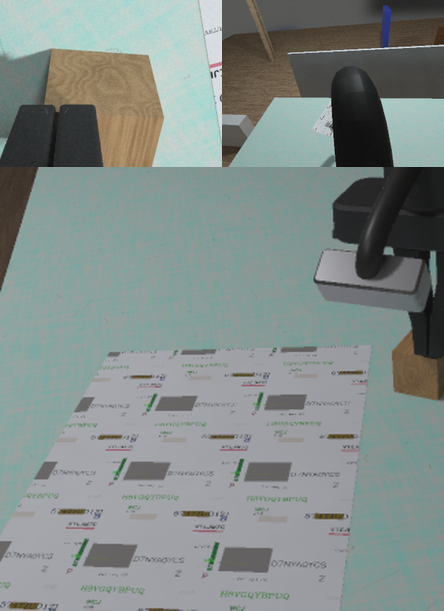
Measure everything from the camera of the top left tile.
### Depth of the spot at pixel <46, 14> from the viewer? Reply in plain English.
Looking through the camera, the spot at pixel <46, 14> is about 12 centimetres away.

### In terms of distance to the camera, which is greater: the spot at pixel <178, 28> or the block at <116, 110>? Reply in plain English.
Of the spot at pixel <178, 28> and the block at <116, 110>, the one sitting further away is the spot at pixel <178, 28>.

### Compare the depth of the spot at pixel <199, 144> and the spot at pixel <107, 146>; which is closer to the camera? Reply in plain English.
In the comparison between the spot at pixel <199, 144> and the spot at pixel <107, 146>, the closer to the camera is the spot at pixel <107, 146>.

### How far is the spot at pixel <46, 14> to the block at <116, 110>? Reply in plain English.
The distance of the spot at pixel <46, 14> from the block at <116, 110> is about 4 centimetres.

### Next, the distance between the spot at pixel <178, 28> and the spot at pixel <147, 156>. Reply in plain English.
Straight-line distance, the spot at pixel <178, 28> to the spot at pixel <147, 156>: 4 centimetres.

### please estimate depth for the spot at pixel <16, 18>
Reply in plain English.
Measured from the camera, the spot at pixel <16, 18> is 12 centimetres away.

